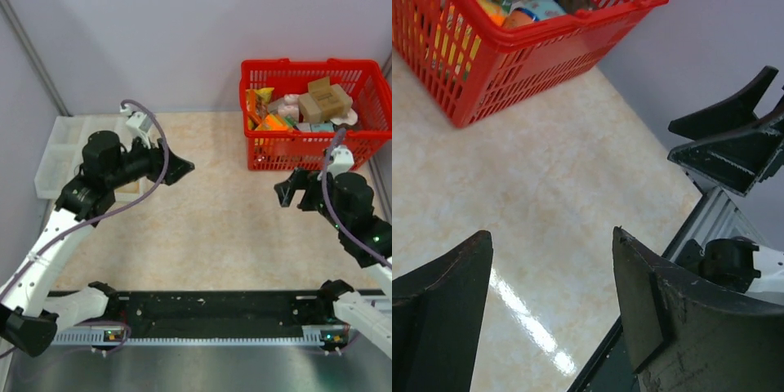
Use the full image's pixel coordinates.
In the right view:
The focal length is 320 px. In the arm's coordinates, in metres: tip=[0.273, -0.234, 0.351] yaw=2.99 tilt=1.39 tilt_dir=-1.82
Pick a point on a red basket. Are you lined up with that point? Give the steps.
Red basket: pixel (529, 57)
Going straight down, the gripper lands at: (443, 321)
Gap right in the image ≈ 0.035 m
Gap up in the image ≈ 0.311 m
Image right, in the arm's axes = (cos(yaw), sin(yaw)) = (cos(2.99), sin(2.99)) = (-0.989, 0.151)
Image up, in the arm's axes = (-sin(yaw), cos(yaw)) = (-0.151, -0.989)
Move = gap right * image right + gap up * image up = 0.035 * (-0.989, 0.151) + 0.311 * (-0.151, -0.989) = (-0.082, -0.302) m
Goal = tip + move = (0.273, -0.234) + (-0.082, -0.302) = (0.191, -0.536) m
Distance to move = sqrt((-0.082)^2 + (-0.302)^2) = 0.313 m
Lined up (within 0.02 m)? 0.313 >= 0.02, so no
